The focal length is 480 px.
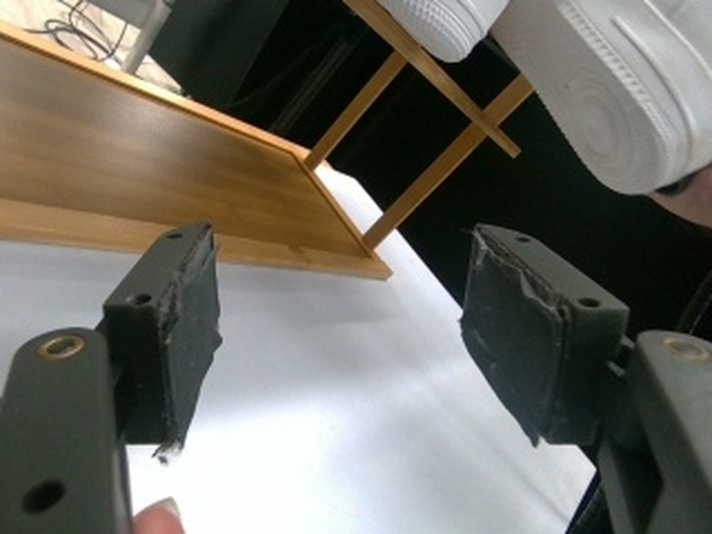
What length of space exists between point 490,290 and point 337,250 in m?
0.398

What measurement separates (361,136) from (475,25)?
1.303m

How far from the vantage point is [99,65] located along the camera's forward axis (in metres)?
0.405

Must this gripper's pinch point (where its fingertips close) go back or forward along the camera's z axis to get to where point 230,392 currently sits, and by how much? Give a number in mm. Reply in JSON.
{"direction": "forward", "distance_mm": 152}

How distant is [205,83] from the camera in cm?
200.6

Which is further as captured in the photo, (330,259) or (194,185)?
(330,259)

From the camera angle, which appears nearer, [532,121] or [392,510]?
[392,510]

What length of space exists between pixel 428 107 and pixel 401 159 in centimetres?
16.2

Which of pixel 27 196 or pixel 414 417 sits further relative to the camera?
pixel 414 417

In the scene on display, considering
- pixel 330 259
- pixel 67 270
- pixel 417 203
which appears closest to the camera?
pixel 67 270

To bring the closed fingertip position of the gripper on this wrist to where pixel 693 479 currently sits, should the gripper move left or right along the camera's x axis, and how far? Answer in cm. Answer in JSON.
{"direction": "right", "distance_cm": 4.1}

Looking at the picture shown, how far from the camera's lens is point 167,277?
8.1 cm

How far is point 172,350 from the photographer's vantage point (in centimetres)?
7.8

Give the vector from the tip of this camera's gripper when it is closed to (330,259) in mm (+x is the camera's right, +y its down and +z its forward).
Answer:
(-20, -3, 347)

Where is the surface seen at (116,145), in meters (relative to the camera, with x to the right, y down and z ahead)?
(-0.177, -0.090, 0.342)

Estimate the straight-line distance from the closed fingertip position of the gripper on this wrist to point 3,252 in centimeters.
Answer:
19.6

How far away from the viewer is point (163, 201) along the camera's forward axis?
1.099 ft

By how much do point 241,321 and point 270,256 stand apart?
79mm

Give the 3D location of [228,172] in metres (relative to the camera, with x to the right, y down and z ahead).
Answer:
(-0.121, -0.089, 0.445)

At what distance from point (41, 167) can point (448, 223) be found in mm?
1211

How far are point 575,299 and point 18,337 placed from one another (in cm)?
21.3

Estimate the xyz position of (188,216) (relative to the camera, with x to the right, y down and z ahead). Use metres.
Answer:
(-0.122, -0.036, 0.341)

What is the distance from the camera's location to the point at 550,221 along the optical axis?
1.270 m

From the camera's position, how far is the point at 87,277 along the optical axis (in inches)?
9.59

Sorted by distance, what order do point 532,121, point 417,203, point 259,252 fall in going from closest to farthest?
point 259,252
point 417,203
point 532,121

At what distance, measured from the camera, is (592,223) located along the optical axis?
1226 millimetres

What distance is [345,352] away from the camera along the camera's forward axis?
377mm
